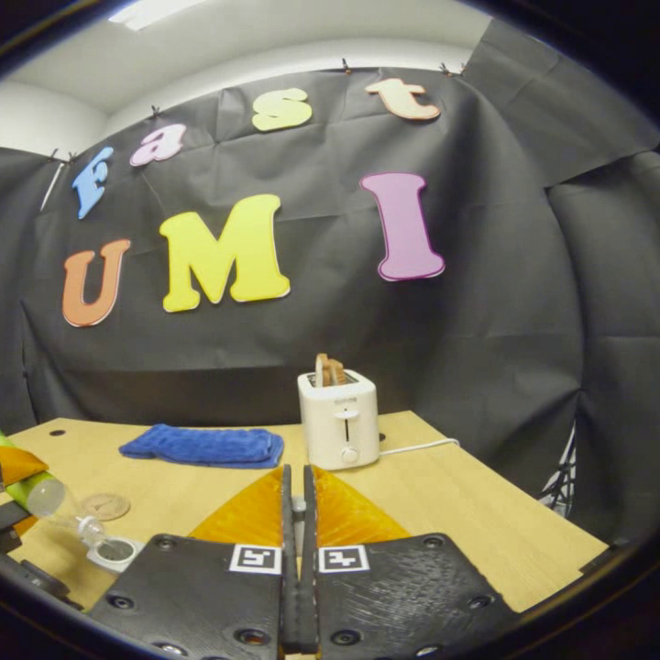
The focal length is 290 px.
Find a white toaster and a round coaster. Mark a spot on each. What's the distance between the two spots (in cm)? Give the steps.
White toaster: at (340, 413), depth ≈ 43.1 cm
Round coaster: at (104, 505), depth ≈ 30.7 cm
Difference across the image ≈ 40.1 cm
Depth difference = 43.1 − 30.7 = 12.4 cm
Straight-line distance = √(difference across the image² + depth difference²) = √(40.1² + 12.4²) = 42.0 cm
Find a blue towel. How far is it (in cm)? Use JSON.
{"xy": [222, 447], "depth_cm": 53.4}
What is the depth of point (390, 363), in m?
0.66
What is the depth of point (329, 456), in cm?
43.9
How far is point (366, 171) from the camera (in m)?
0.63
